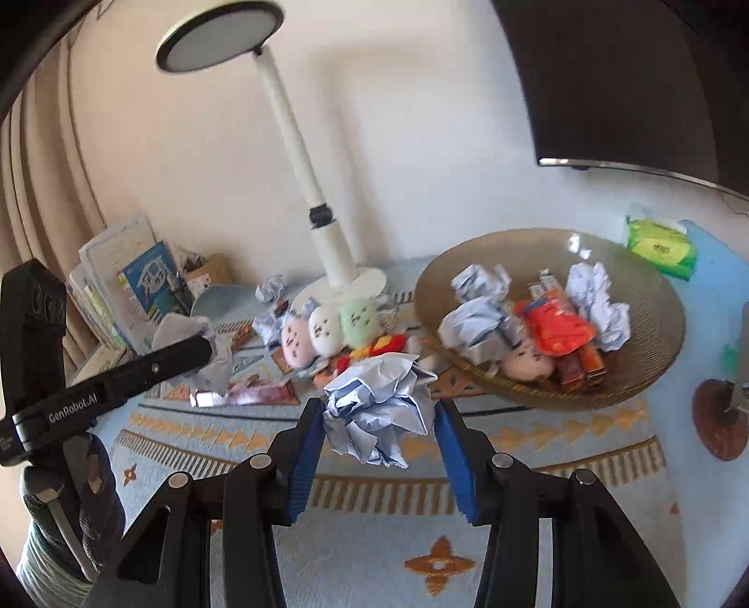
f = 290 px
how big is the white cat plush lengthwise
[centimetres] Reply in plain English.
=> About 5.5 cm.
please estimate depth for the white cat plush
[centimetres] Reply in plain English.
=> It's about 29.0 cm away.
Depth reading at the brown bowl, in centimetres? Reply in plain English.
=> The depth is 32.8 cm.
